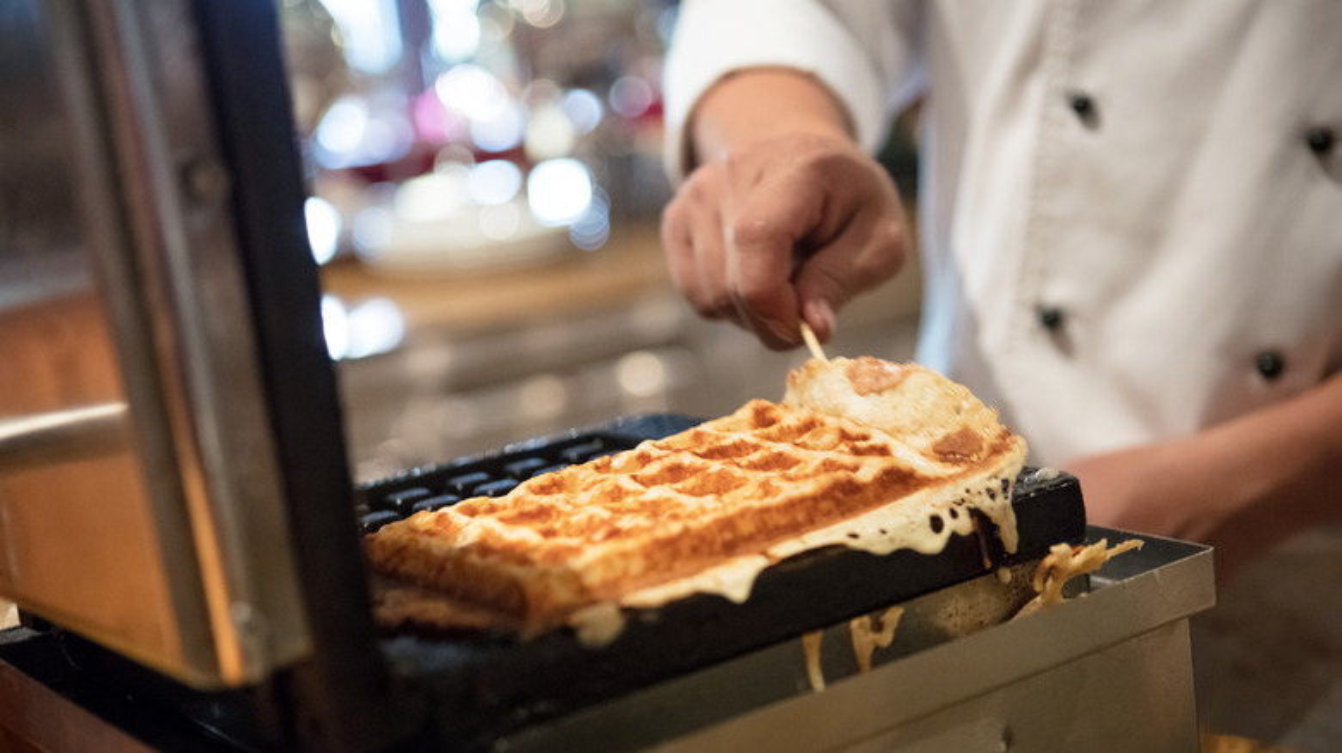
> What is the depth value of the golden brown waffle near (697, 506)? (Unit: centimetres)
66.3 centimetres
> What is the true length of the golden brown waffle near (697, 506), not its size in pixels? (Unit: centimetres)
23.0 centimetres
